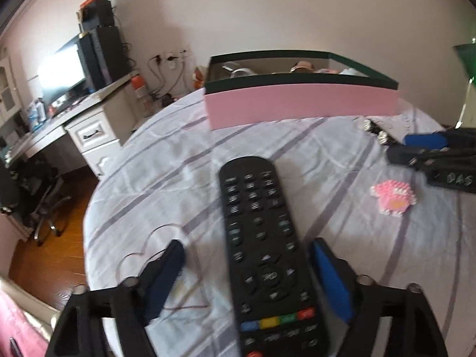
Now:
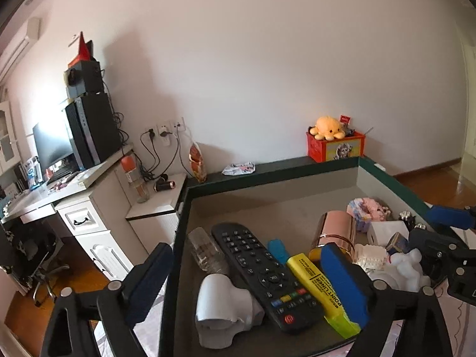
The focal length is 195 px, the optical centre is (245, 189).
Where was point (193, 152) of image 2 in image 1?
[197, 73]
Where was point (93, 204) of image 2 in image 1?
[105, 115]
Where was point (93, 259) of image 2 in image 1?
[98, 175]
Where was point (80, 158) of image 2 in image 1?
[92, 80]
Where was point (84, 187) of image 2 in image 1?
[98, 100]
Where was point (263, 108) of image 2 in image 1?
[262, 40]
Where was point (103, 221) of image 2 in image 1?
[112, 131]
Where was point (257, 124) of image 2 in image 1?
hidden
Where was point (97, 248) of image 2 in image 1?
[103, 161]
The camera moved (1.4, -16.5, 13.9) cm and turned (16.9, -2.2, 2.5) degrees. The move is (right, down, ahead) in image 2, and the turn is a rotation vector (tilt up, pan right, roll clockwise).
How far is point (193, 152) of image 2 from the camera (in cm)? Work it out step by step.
Same point in image 1: (197, 73)
Lens distortion: too large to triangulate
Depth by eye: about 106.4 cm
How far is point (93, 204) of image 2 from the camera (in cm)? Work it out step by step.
Same point in image 1: (105, 115)
Lens distortion: too large to triangulate
Depth by eye: about 64.8 cm
